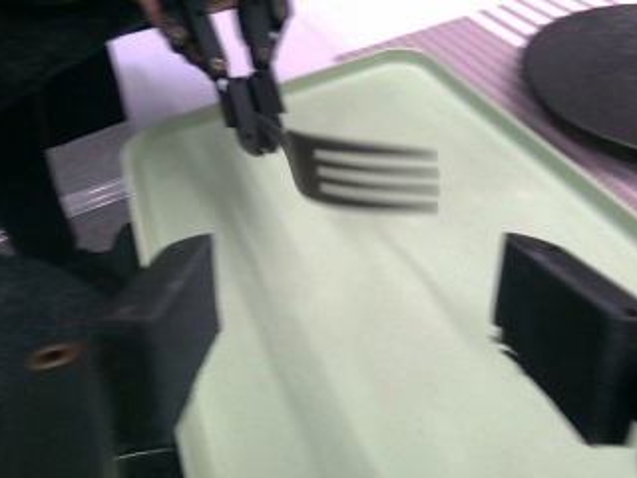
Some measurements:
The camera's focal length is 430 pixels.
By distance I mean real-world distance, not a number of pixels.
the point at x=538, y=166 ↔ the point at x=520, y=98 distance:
8.3cm.
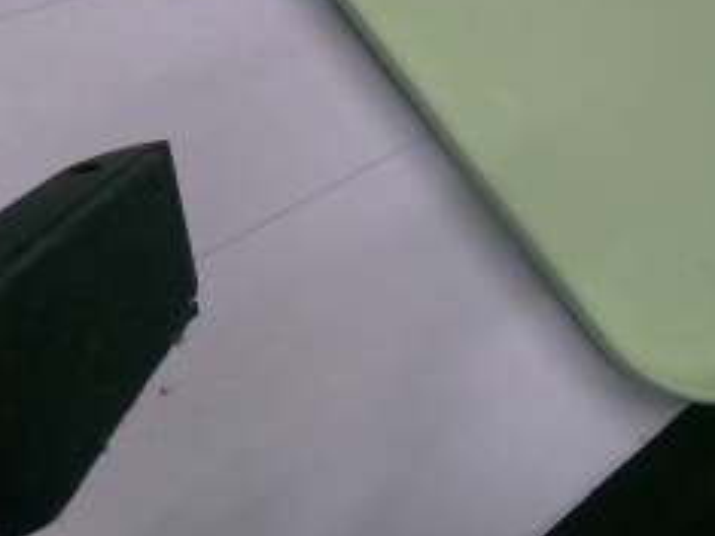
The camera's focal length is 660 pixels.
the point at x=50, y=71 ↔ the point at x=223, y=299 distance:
8.3cm.
